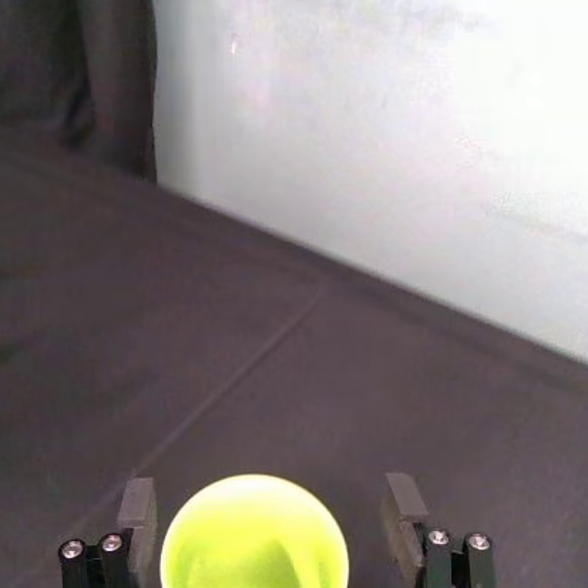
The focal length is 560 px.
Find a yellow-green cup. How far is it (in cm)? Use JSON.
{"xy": [254, 541], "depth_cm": 23.9}
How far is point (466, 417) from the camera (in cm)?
37.0
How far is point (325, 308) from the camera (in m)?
0.459
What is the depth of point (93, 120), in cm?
83.1
